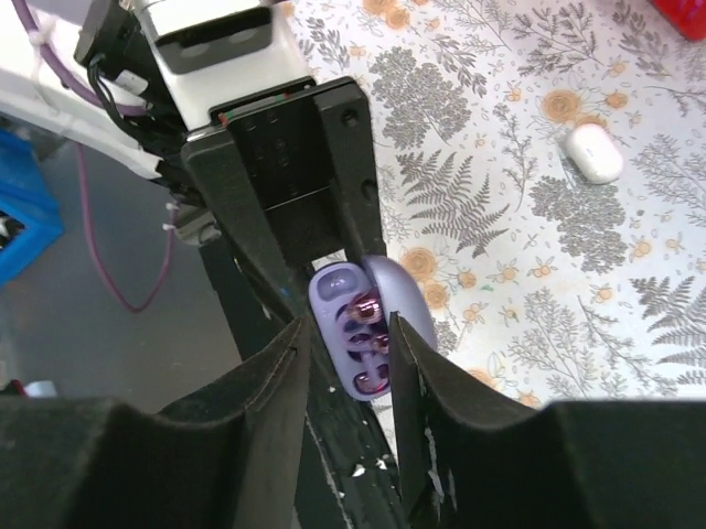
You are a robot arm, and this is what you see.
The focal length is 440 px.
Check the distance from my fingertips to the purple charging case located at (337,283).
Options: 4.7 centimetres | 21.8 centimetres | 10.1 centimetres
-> 4.7 centimetres
